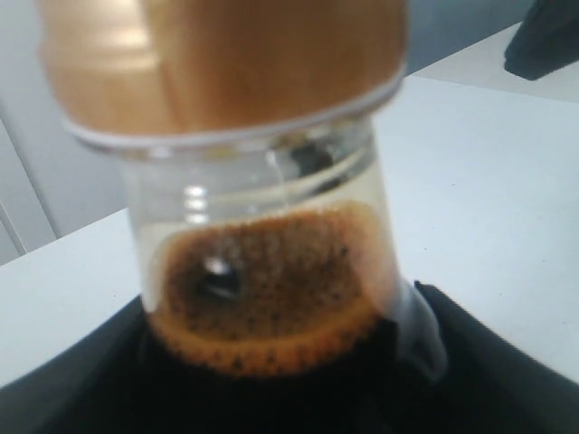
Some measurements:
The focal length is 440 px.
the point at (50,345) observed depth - 32 centimeters
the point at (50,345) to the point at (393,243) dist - 27 centimeters
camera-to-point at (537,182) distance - 43 centimeters
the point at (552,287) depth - 32 centimeters
